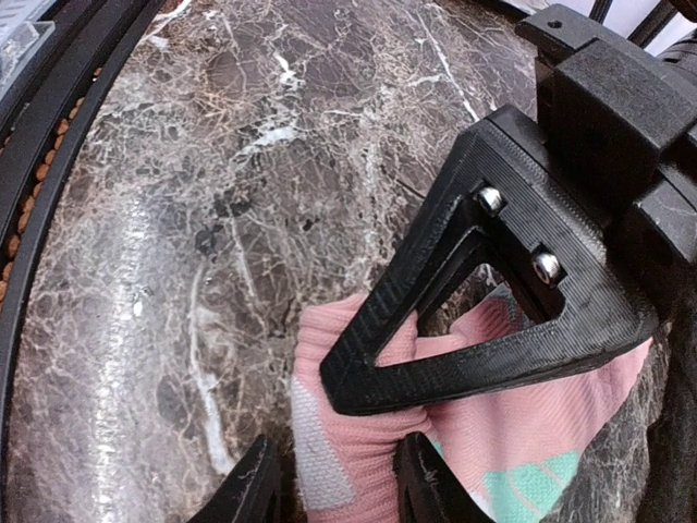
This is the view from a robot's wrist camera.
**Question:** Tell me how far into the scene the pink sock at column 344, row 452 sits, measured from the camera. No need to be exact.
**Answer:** About 9 cm

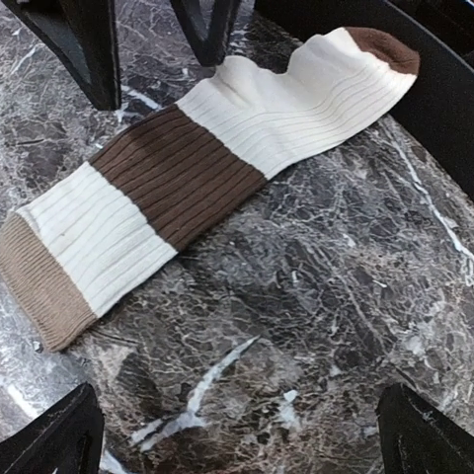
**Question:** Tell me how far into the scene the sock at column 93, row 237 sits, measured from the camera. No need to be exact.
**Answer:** About 15 cm

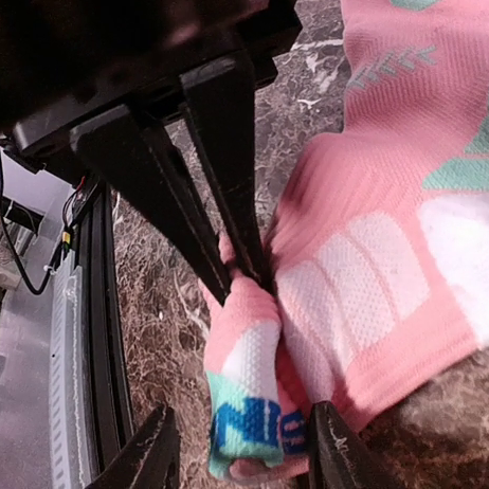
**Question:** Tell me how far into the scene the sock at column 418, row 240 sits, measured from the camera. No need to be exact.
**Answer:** About 9 cm

